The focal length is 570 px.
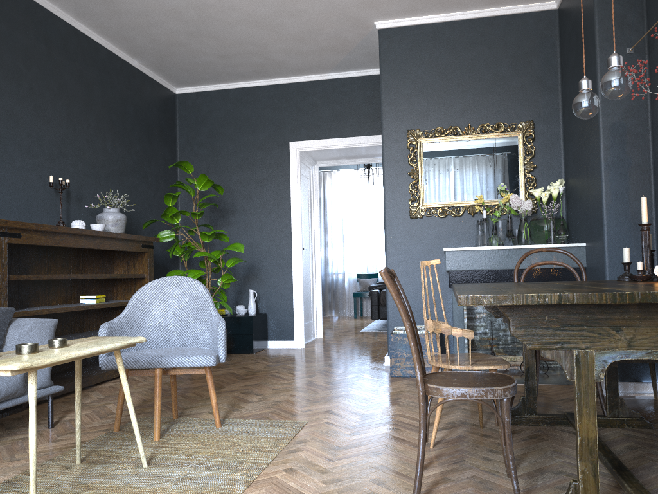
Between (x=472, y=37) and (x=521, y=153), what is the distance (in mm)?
1088

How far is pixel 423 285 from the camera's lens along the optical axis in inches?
107

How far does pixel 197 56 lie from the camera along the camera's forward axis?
5690mm

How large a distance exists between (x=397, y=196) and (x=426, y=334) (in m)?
2.42

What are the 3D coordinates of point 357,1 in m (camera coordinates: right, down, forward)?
(0.23, -2.06, 4.62)

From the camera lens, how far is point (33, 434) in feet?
5.95

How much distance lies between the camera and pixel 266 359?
5426 millimetres

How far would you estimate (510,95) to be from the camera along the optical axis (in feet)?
15.7

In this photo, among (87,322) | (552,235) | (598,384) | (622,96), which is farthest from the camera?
(87,322)

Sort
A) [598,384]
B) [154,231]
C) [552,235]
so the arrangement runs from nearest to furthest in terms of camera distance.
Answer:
1. [598,384]
2. [552,235]
3. [154,231]

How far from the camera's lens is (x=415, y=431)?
284 centimetres

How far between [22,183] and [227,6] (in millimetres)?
2120

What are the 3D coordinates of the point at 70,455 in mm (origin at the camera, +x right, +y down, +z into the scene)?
(-1174, 905, 2587)

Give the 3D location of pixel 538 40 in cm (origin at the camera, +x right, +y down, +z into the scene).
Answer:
(175, -180, 476)

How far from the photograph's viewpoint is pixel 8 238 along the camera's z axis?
3453 millimetres

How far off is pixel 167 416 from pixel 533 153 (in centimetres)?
347

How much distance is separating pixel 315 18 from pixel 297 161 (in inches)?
67.9

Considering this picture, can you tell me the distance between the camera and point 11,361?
179 cm

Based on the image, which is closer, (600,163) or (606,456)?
(606,456)

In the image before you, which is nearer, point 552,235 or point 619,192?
point 619,192

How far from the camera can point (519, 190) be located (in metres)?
4.74

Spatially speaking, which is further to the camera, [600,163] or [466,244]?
[466,244]

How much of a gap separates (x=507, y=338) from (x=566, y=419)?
1867 millimetres
